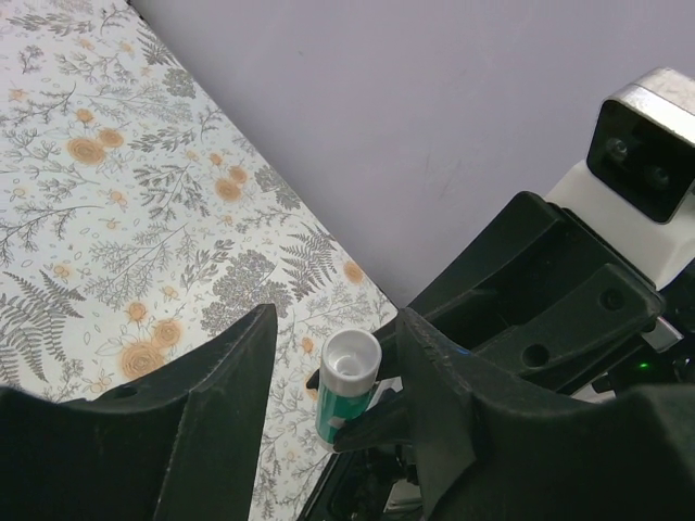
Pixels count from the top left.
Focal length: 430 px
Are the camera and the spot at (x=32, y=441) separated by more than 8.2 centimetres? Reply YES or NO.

NO

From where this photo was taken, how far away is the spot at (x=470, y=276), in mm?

180 millimetres

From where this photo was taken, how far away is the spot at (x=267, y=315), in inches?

5.2 inches

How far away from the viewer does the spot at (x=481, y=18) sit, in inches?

20.1 inches

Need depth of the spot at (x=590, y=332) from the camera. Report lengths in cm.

15.0 centimetres

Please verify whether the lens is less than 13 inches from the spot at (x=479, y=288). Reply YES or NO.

YES

